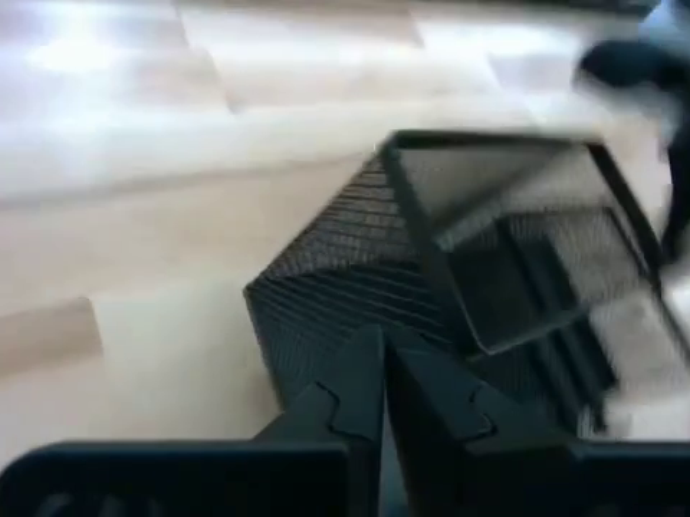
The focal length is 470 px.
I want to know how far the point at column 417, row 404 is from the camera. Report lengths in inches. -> 3.0 inches.
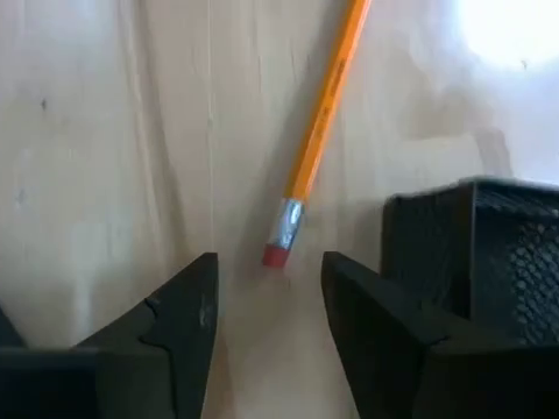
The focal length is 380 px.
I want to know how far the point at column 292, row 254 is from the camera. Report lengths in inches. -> 4.4 inches.
